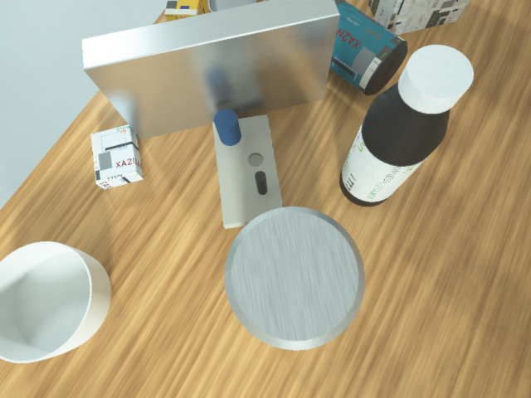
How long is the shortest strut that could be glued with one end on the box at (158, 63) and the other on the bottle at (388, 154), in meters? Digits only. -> 0.07
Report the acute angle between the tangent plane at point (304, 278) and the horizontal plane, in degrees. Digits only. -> 0
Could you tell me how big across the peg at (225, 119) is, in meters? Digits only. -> 0.02
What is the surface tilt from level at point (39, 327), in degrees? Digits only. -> 0
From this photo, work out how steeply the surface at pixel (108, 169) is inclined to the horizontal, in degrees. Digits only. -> 0
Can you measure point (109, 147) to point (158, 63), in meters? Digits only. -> 0.10
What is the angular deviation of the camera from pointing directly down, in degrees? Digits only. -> 18
